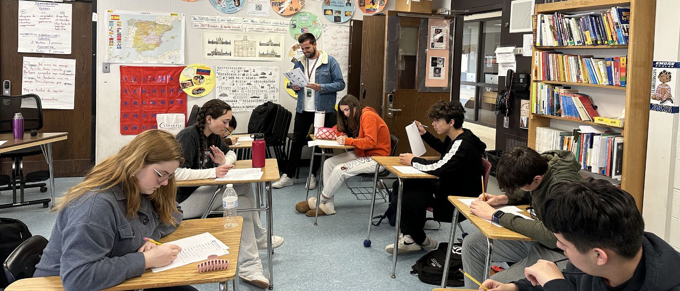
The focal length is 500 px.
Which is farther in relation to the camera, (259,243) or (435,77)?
(435,77)

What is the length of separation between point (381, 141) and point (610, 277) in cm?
322

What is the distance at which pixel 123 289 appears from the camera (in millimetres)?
1547

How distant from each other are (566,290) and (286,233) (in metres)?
2.86

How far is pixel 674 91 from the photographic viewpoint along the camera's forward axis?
10.0ft

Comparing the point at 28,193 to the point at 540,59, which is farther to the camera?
the point at 28,193

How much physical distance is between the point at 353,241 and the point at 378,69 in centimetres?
252

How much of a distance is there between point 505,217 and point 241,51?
15.1ft

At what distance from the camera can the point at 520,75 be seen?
478cm

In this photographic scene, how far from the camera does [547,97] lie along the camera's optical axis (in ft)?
13.5

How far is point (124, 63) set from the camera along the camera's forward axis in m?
5.75

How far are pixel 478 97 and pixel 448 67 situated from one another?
95 centimetres

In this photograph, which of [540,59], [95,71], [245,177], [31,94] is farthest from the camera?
[95,71]

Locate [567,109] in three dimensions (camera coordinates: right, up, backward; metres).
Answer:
(1.79, 0.28, -3.92)

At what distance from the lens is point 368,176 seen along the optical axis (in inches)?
172

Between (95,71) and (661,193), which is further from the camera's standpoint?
(95,71)

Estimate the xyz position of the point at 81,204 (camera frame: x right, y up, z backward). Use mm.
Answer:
(-816, -187, -1566)

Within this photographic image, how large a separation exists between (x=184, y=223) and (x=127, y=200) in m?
0.47

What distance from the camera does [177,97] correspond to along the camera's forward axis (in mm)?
5977

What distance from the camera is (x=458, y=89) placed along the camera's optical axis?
241 inches

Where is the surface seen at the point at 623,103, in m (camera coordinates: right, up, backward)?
(2.09, 0.31, -3.67)

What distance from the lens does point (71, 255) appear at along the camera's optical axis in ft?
4.86

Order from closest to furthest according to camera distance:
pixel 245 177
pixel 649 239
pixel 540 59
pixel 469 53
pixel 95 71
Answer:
1. pixel 649 239
2. pixel 245 177
3. pixel 540 59
4. pixel 95 71
5. pixel 469 53
